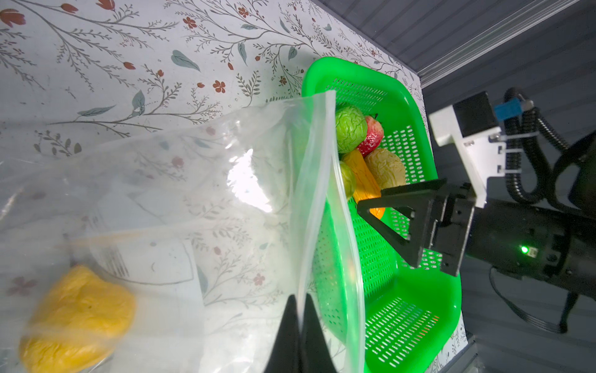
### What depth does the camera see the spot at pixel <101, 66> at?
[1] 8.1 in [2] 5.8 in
[1]

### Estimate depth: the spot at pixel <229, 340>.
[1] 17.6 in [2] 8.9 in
[2]

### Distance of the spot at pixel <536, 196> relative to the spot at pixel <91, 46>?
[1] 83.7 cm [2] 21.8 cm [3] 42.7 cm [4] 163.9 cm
[3]

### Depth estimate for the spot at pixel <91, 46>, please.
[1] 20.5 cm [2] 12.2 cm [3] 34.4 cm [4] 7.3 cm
[1]

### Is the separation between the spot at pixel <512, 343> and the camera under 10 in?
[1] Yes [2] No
[2]

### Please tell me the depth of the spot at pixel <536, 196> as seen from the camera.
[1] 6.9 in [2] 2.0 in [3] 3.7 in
[1]

